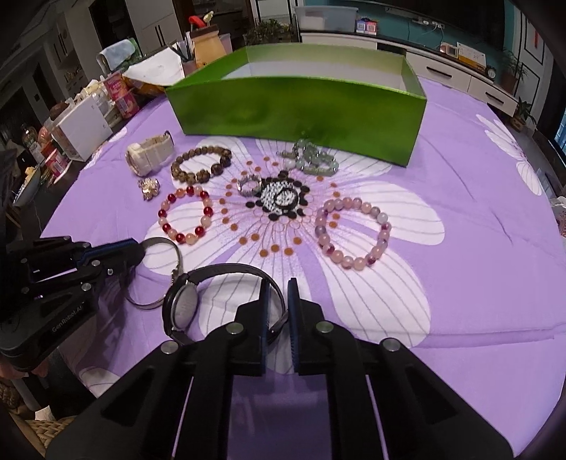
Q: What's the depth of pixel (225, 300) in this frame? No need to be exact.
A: Roughly 0.13 m.
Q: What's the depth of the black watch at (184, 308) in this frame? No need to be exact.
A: Roughly 0.11 m.
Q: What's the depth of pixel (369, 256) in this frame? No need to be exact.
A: Roughly 0.13 m.
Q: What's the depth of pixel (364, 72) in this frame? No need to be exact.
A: Roughly 0.26 m.
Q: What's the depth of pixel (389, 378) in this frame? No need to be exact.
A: Roughly 0.05 m.
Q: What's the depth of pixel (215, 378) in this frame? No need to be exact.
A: Roughly 0.05 m.
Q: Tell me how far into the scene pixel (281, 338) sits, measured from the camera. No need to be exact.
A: Roughly 0.12 m.
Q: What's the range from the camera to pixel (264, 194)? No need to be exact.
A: Roughly 0.18 m.
